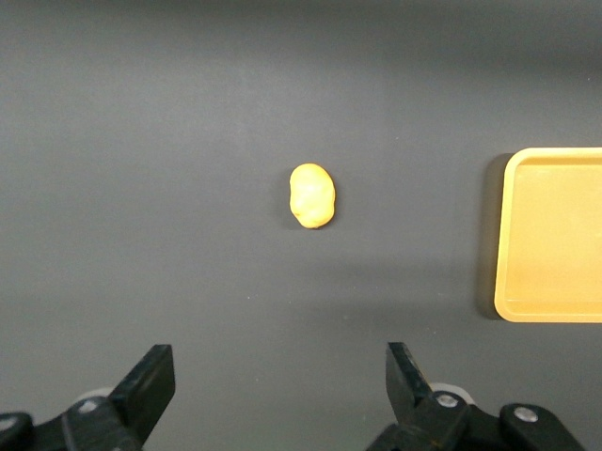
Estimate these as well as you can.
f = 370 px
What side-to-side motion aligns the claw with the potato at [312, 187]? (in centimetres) It comes to 2.2 centimetres right.
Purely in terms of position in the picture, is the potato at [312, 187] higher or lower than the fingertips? In the picture, the potato at [312, 187] appears higher than the fingertips.
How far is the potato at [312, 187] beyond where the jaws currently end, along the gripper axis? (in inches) I'd say 14.0 inches.
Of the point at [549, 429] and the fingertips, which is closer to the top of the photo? The fingertips are closer to the top edge than the point at [549, 429].
